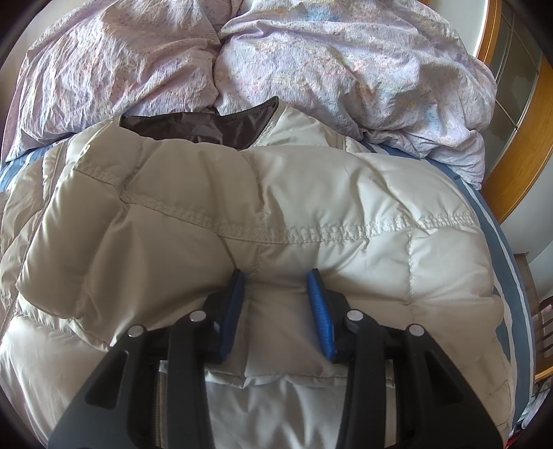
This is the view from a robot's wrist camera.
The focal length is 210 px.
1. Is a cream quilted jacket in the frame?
yes
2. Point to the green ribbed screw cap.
This image doesn't seem to have a green ribbed screw cap in it.
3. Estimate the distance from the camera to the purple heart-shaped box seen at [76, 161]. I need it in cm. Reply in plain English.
This photo doesn't show any purple heart-shaped box.
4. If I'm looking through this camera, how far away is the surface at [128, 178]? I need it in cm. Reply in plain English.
Seen from the camera, the surface at [128, 178] lies at a depth of 9.4 centimetres.
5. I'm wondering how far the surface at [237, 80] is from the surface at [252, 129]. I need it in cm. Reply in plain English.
The real-world distance between the surface at [252, 129] and the surface at [237, 80] is approximately 8.9 centimetres.
